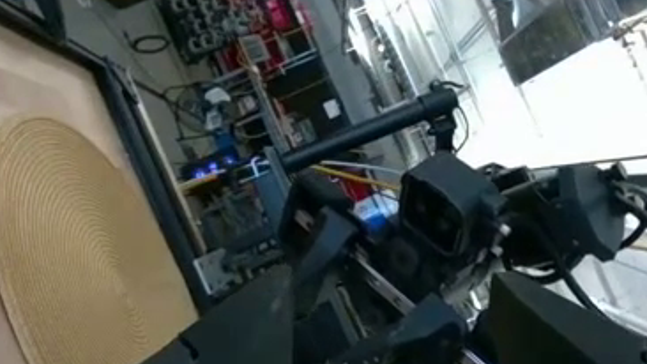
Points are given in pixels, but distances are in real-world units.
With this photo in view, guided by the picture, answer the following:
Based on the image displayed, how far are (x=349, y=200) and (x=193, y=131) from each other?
357.8 centimetres

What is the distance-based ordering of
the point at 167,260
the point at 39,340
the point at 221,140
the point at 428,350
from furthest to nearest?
the point at 221,140
the point at 167,260
the point at 39,340
the point at 428,350

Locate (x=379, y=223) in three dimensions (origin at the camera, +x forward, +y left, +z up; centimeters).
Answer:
(36.4, -3.6, -2.7)

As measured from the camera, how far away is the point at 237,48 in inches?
177.90

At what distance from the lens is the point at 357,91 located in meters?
4.812

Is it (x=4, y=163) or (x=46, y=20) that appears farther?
(x=46, y=20)

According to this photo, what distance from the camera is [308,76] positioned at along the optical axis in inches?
180.98

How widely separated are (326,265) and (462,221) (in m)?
0.084

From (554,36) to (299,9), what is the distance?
2.059 metres

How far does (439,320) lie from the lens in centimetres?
30.3

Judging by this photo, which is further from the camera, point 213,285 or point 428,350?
point 213,285

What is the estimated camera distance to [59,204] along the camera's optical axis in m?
0.495

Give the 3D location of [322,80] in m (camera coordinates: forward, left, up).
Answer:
(4.600, 0.002, 0.810)

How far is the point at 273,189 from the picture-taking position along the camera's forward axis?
41.68 inches

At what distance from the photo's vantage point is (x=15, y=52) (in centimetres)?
54.6

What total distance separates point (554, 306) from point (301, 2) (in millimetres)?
4881

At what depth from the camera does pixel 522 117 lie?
454.4cm

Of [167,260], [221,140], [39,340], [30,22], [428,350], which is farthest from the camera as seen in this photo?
[221,140]

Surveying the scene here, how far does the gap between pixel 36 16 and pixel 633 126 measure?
372.1 centimetres

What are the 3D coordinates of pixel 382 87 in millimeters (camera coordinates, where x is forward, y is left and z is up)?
(4848, -506, 799)

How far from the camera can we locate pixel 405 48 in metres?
4.865

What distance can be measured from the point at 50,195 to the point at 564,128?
425.5 cm

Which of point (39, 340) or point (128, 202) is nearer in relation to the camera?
point (39, 340)
